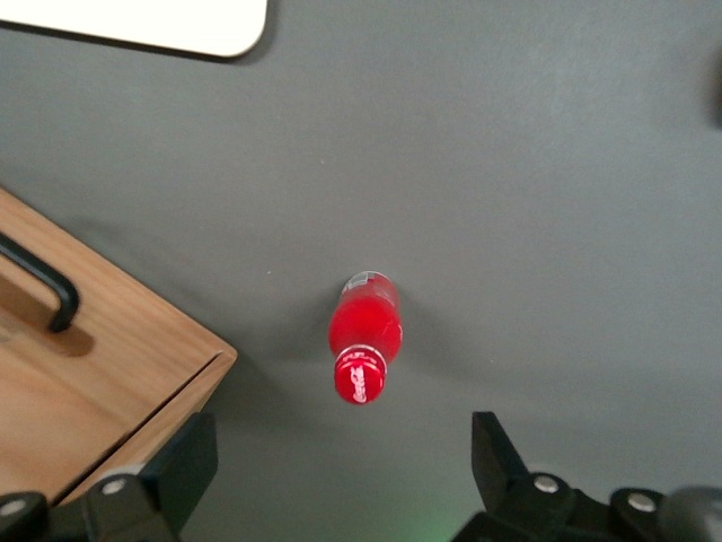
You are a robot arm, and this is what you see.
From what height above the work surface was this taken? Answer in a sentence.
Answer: It's 401 millimeters up.
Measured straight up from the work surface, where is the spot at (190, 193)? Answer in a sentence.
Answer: It's 0 millimeters up.
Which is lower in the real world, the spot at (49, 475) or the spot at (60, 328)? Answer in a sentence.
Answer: It's the spot at (60, 328).
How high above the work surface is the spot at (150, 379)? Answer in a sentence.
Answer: It's 119 millimeters up.
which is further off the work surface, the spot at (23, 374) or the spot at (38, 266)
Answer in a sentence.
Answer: It's the spot at (23, 374).
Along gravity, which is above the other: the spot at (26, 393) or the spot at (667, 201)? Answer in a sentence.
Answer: The spot at (26, 393) is higher.
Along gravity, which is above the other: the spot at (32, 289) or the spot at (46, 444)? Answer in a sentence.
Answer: The spot at (46, 444) is higher.
